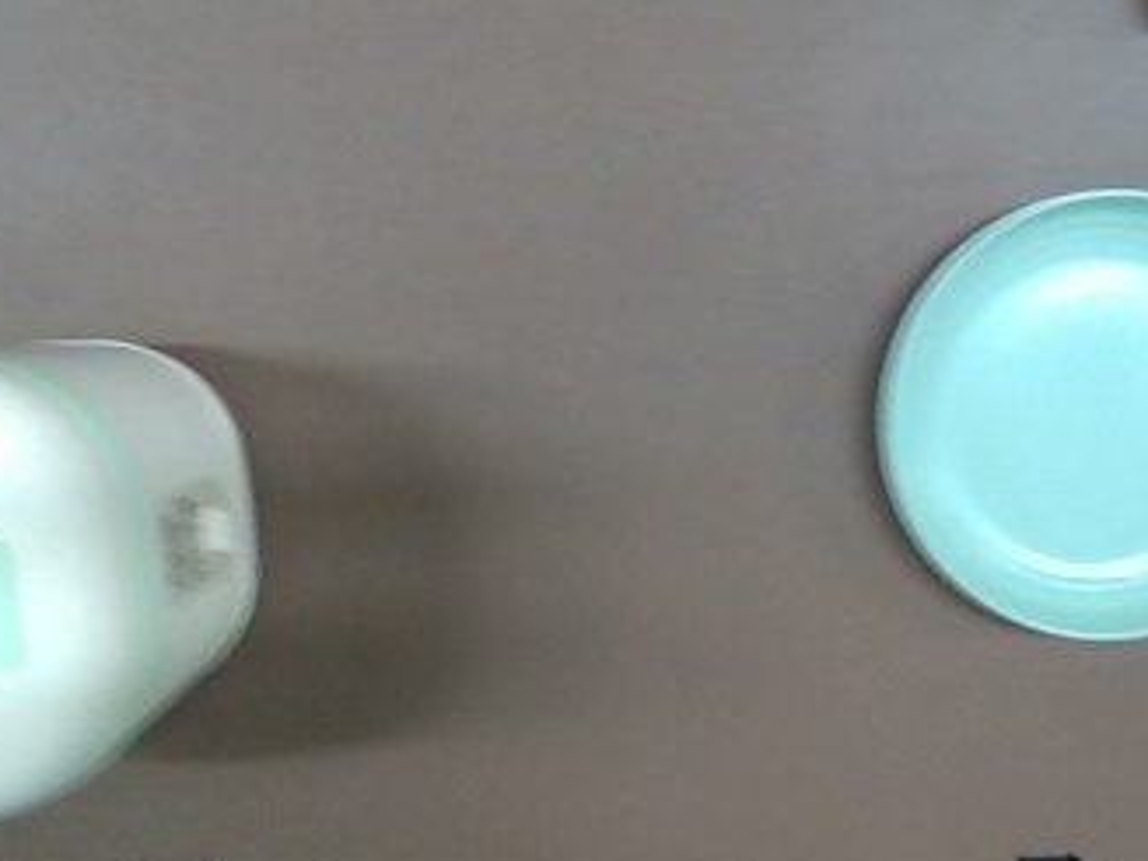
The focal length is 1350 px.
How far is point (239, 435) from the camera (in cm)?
61.6
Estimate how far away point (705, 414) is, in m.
0.613
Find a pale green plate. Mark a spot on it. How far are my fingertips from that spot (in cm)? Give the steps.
Where the fingertips would meet: pixel (634, 847), depth ≈ 15.5 cm
Pale green plate: pixel (1111, 418), depth ≈ 60.4 cm
Forward = object depth − fingertip depth = 60.4 − 15.5 = 44.9 cm
Right of the fingertips ≈ 18.5 cm
Down from the fingertips ≈ -3.8 cm
Total distance = √(forward² + right² + down²) = √(44.9² + 18.5² + (-3.8)²) = 48.7 cm
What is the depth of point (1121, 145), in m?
0.599
